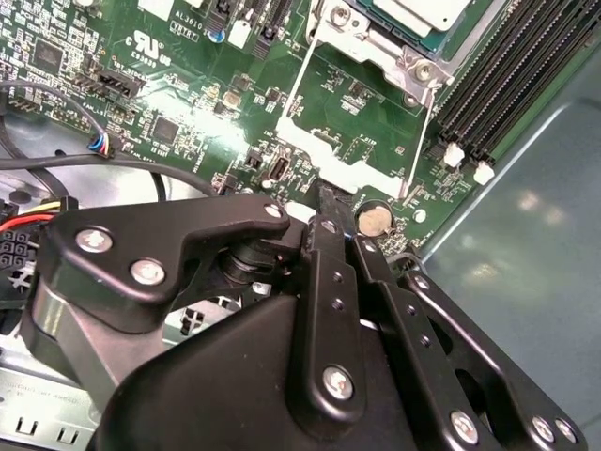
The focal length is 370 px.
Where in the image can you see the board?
(189, 85)

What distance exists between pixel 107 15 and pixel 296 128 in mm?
96

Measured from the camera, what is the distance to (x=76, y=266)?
64mm

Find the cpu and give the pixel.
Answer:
(420, 12)

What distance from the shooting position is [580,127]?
16.7 cm

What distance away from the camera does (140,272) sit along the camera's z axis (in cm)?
6.9

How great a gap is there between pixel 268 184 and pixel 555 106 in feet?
0.487

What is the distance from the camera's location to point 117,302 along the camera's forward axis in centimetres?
6.5

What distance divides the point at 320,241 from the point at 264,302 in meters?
0.034

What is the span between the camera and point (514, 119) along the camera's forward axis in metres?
0.186

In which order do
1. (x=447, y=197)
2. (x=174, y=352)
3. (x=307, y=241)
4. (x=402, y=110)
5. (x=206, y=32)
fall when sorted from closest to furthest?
1. (x=174, y=352)
2. (x=307, y=241)
3. (x=206, y=32)
4. (x=402, y=110)
5. (x=447, y=197)

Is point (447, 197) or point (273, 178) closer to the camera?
point (273, 178)

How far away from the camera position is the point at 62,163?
0.178m

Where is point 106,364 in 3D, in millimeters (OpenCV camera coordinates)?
(-32, 24, 62)

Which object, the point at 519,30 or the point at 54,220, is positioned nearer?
the point at 54,220

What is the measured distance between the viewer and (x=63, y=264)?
0.064 m

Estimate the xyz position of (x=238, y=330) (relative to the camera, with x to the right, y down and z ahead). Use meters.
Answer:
(-0.012, 0.021, 0.073)

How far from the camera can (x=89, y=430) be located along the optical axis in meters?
0.180
